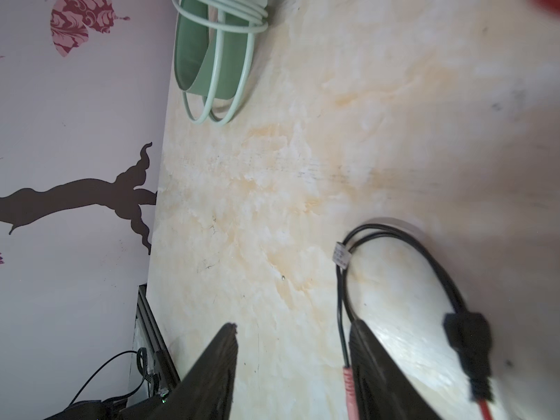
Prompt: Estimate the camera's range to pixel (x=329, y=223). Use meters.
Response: 0.164 meters

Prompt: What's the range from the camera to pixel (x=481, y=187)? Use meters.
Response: 0.100 meters

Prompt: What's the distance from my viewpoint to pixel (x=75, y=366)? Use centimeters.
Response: 57.2 centimeters

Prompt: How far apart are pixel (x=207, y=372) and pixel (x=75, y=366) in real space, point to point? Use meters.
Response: 0.724 meters

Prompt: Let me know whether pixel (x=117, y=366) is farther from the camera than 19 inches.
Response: yep

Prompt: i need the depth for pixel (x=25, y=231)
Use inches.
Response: 18.5 inches

